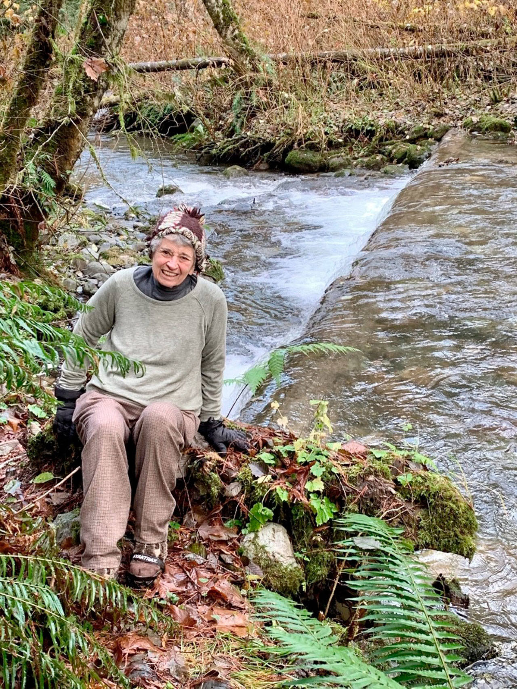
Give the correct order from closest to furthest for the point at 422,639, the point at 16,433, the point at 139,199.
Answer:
the point at 422,639 < the point at 16,433 < the point at 139,199

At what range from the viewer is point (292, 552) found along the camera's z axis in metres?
2.98

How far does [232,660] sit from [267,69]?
12112 mm

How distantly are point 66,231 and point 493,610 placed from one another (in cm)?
692

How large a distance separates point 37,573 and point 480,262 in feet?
20.9

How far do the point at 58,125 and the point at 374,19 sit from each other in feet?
38.0

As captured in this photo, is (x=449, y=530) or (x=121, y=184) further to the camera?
(x=121, y=184)

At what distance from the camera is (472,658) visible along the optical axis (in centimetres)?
279

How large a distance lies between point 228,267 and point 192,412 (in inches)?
239

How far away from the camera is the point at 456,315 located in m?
5.94

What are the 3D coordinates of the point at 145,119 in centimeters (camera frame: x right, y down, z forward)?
(-105, -210, 570)

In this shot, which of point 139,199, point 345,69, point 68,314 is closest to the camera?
point 68,314

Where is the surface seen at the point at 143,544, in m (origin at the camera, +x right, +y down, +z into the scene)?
(-0.50, 0.88, 2.68)

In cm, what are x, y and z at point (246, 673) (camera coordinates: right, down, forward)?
(-4, 119, 222)

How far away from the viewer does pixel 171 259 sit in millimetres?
3061

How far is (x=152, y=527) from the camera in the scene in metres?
2.70

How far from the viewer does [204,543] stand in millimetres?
2957

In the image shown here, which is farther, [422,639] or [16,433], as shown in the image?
[16,433]

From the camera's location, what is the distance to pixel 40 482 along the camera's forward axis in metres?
3.10

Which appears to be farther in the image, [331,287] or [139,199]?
[139,199]

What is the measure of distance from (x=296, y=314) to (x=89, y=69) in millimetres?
3482

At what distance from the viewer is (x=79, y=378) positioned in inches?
119

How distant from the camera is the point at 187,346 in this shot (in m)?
3.10
